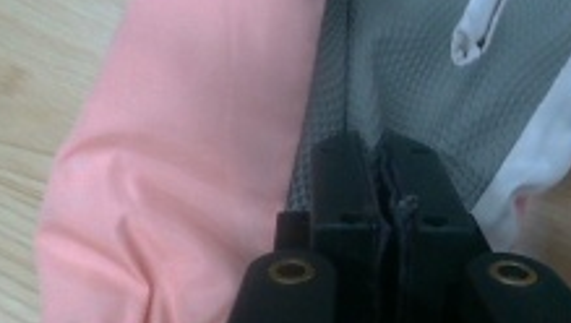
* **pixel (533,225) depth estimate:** 11.9 cm
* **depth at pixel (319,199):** 8.5 cm
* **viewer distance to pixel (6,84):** 15.3 cm
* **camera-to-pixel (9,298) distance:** 13.3 cm
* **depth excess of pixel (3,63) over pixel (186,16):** 2.9 cm
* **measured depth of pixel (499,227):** 10.7 cm
